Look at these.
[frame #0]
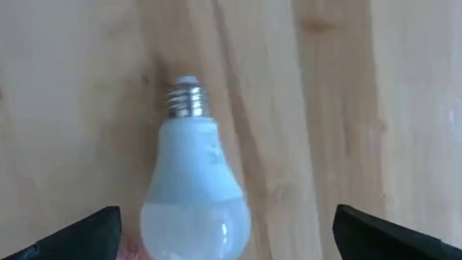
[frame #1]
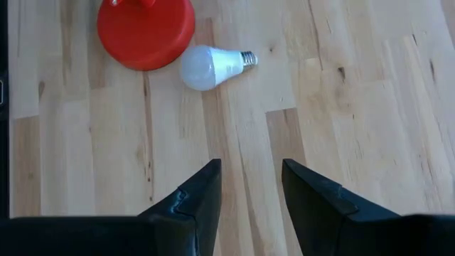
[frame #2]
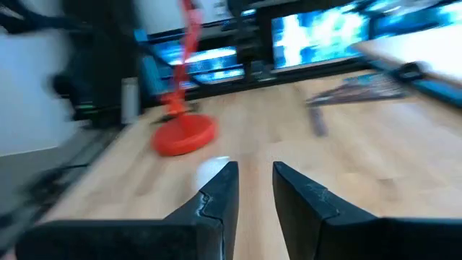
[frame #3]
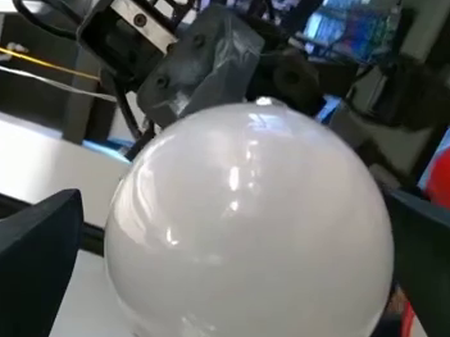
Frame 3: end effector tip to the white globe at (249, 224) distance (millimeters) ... 31
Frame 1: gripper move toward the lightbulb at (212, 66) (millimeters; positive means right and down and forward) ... -35, -27, +199
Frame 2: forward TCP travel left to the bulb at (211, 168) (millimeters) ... 260
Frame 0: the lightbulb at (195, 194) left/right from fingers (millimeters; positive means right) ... -13
